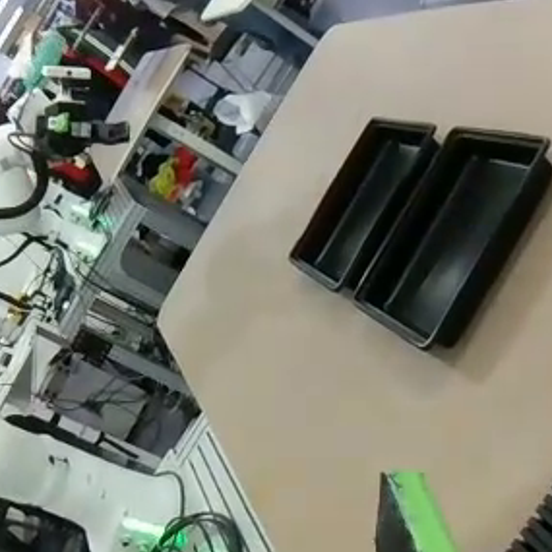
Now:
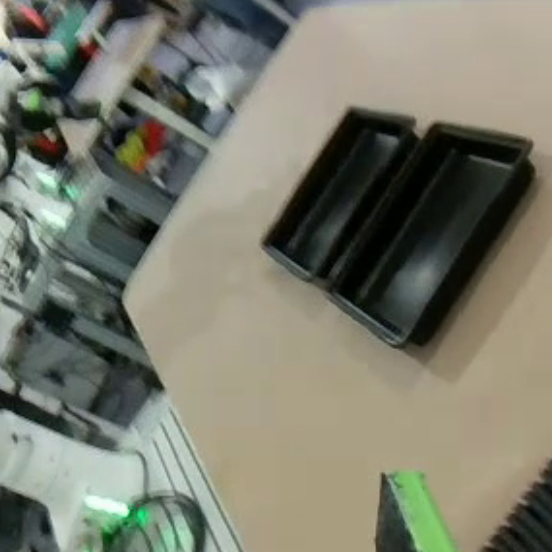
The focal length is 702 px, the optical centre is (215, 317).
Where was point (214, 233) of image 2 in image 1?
[243, 251]
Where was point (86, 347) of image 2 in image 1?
[123, 377]
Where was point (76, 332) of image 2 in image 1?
[113, 361]
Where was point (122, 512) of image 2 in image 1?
[160, 533]
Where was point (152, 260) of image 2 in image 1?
[184, 280]
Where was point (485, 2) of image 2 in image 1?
[499, 7]
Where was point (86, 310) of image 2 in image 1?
[122, 340]
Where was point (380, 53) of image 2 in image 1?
[401, 65]
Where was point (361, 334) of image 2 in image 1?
[389, 340]
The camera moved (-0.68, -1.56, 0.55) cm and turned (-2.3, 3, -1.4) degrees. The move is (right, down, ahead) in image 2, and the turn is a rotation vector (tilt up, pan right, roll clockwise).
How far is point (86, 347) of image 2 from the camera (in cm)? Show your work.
Same point in image 1: (123, 377)
Lens distortion: small
Corrected for the turn = (123, 377) rotated by (2.3, -3, 1.4) degrees = (84, 346)
Disparity in x = 84 − 86 = -2 px, too small to triangulate
Depth by eye ≈ 345.5 cm
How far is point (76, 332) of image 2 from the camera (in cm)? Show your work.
Same point in image 1: (113, 361)
Lens distortion: small
Corrected for the turn = (113, 361) rotated by (2.3, -3, 1.4) degrees = (75, 330)
Disparity in y = 330 − 332 = -2 px, too small to triangulate
Depth by eye ≈ 292.1 cm
